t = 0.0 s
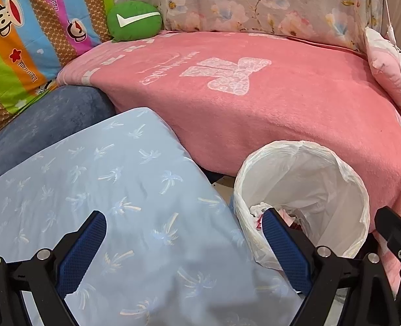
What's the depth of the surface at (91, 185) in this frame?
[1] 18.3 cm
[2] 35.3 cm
[2]
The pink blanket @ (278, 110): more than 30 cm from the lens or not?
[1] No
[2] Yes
[2]
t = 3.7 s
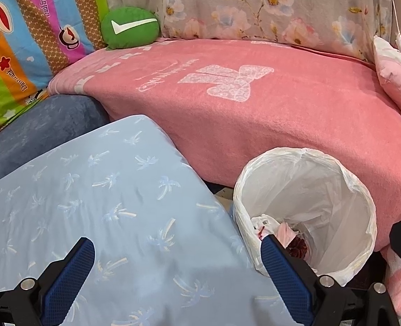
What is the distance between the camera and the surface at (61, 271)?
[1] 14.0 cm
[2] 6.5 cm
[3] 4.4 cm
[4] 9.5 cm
[2]
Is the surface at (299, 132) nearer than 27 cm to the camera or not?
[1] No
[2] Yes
[1]
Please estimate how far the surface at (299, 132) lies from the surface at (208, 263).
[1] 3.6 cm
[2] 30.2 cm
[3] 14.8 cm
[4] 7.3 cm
[2]
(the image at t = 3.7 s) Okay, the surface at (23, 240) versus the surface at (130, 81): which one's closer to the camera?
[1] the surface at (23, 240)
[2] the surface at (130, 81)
[1]
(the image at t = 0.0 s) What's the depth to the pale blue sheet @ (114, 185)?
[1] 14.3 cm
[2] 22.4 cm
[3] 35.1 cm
[3]
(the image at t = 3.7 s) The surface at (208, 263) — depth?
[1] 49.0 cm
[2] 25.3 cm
[2]
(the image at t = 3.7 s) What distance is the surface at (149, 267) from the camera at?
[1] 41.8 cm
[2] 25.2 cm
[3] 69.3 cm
[2]
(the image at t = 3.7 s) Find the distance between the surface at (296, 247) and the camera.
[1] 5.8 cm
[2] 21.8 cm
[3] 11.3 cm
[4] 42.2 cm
[4]
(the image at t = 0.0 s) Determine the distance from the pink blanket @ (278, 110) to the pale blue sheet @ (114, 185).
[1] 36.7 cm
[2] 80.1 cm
[1]
